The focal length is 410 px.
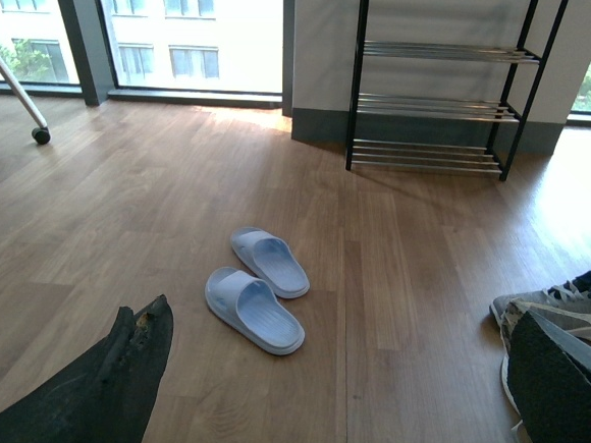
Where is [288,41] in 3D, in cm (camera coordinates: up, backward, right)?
(66.9, -151.1, -2.4)

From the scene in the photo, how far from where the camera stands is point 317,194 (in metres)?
1.175

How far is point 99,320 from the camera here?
0.762m

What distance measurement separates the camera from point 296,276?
845 millimetres

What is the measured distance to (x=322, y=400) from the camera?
2.104 feet

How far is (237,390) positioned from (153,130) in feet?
3.873

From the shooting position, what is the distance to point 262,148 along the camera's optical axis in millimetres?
1437

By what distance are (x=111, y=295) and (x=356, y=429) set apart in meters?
0.533

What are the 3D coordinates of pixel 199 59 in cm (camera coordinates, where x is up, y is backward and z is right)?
(72.8, -183.0, -43.3)

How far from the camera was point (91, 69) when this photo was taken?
170.8 centimetres

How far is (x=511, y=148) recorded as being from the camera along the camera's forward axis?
1.313 m

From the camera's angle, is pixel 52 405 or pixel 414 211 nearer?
pixel 52 405

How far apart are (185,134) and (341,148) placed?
22.95 inches

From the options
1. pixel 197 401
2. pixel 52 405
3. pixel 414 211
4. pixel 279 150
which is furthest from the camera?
pixel 279 150

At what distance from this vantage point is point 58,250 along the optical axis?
92.6 cm

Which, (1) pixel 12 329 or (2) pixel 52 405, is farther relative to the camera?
(1) pixel 12 329

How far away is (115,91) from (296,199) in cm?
119.0

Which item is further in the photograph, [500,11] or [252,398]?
[500,11]

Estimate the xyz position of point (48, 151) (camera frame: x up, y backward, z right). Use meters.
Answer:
(0.234, -1.349, -0.823)

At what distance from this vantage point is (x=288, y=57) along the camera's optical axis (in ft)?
5.068

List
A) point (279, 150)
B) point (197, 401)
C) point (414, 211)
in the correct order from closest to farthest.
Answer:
point (197, 401)
point (414, 211)
point (279, 150)

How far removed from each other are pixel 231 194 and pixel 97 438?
43.76 inches

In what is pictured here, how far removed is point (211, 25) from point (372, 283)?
55.93 inches
